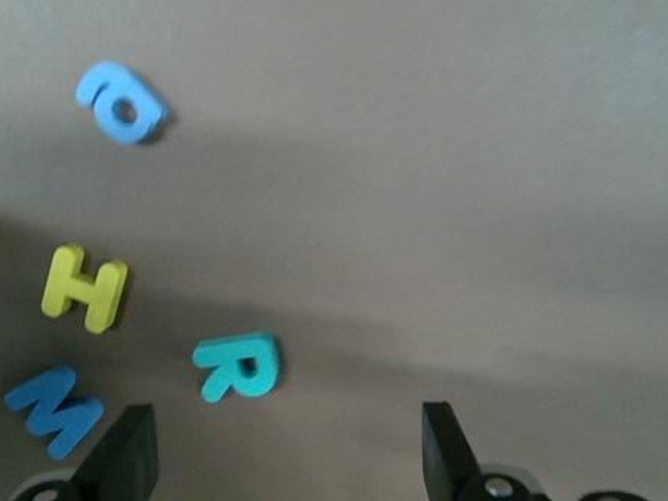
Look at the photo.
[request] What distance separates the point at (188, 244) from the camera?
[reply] 24.1cm
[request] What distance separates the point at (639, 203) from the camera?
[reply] 22.1cm
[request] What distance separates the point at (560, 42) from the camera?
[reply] 20.9cm
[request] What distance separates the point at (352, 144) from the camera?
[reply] 22.5cm
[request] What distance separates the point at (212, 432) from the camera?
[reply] 26.1cm
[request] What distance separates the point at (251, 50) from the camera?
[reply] 21.9cm
